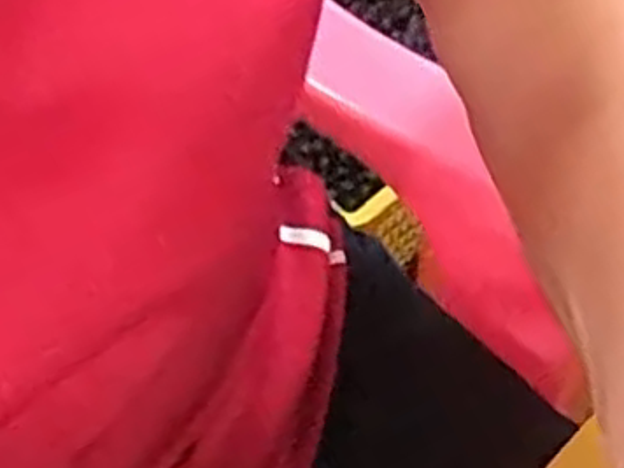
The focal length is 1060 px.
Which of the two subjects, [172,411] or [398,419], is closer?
[172,411]

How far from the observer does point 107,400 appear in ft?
1.047

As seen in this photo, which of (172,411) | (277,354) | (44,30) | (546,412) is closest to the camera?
(44,30)

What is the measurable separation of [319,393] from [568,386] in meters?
0.133

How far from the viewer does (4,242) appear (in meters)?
0.247

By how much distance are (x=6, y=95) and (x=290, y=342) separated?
225 mm

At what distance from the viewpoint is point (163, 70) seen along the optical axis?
10.16 inches

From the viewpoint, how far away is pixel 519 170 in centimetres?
30.7

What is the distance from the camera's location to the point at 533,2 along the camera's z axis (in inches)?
12.73

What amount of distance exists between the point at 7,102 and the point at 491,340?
1.129 feet

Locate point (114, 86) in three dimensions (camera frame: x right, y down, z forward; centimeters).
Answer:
(-4.4, -3.3, 24.9)

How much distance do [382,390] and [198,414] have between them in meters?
0.156

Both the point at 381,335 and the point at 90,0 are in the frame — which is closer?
the point at 90,0

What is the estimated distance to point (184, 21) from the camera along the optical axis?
0.258 m

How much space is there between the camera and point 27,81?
0.232 m

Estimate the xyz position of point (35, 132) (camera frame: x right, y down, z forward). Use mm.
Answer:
(-60, -22, 239)

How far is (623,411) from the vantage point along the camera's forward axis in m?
0.222

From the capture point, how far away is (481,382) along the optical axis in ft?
1.679

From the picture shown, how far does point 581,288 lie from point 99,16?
0.132m

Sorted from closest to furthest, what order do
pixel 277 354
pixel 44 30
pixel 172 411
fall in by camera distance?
1. pixel 44 30
2. pixel 172 411
3. pixel 277 354

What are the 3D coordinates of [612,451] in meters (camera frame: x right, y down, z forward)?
(0.064, 0.046, 0.217)

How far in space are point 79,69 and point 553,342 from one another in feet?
1.069

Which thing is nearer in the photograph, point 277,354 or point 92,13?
point 92,13
